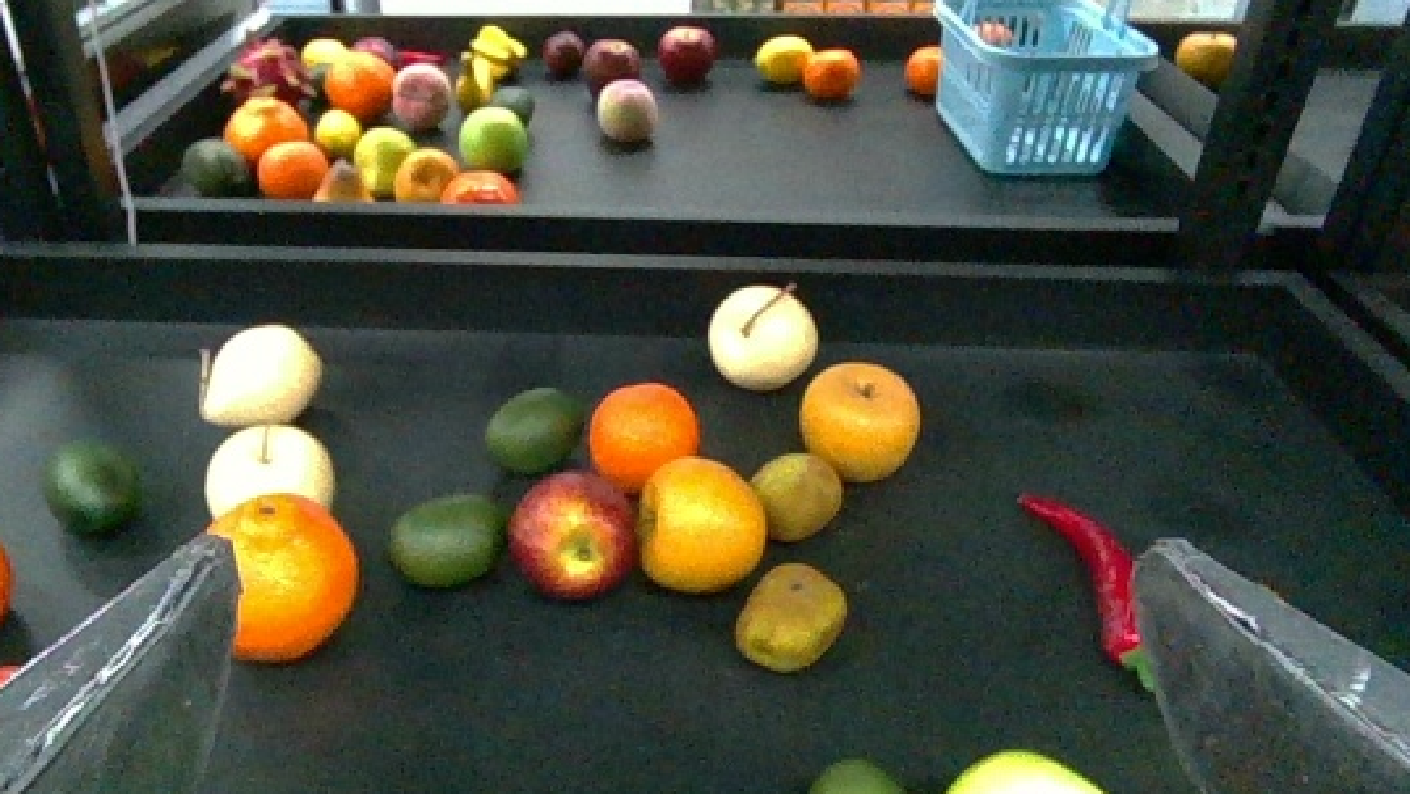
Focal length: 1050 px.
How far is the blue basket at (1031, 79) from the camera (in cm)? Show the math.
Physical span ≈ 27.0 cm
Edge pixels: (944, 58), (1157, 58)
Span in pixels = 1157 − 944 = 213 px
Depth = focal length × physical span ÷ span in pixels = 1050 × 27.0 ÷ 213 = 133.1 cm
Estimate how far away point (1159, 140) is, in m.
1.32
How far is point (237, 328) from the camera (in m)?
0.97
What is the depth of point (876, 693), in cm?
60.7
